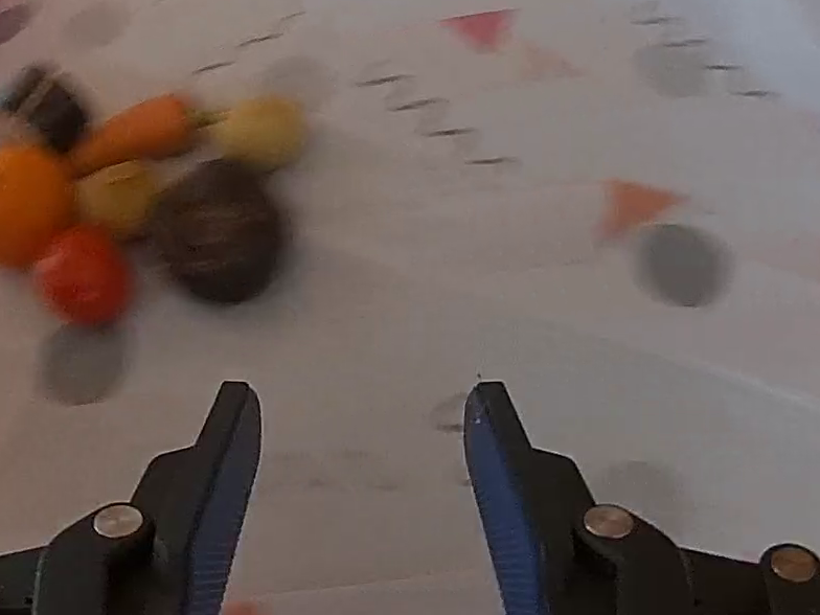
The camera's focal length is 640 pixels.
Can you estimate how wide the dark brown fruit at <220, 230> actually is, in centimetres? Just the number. 3.7
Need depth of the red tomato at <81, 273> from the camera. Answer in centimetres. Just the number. 17.6
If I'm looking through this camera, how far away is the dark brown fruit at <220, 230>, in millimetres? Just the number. 180
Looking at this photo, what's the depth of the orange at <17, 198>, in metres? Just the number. 0.182
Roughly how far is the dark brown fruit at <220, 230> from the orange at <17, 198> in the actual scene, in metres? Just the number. 0.069
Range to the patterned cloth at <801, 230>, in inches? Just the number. 7.2
